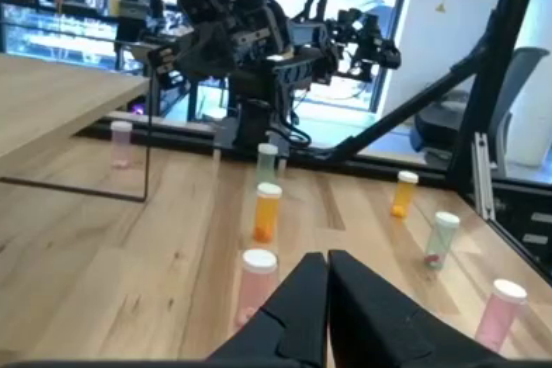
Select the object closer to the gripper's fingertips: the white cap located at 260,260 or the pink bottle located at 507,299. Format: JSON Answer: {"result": "white cap"}
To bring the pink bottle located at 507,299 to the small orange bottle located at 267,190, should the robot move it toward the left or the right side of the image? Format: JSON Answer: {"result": "left"}
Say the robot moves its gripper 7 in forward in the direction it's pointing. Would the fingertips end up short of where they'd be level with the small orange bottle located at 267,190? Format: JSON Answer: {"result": true}
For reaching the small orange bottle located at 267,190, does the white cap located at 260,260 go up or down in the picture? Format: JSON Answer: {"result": "up"}
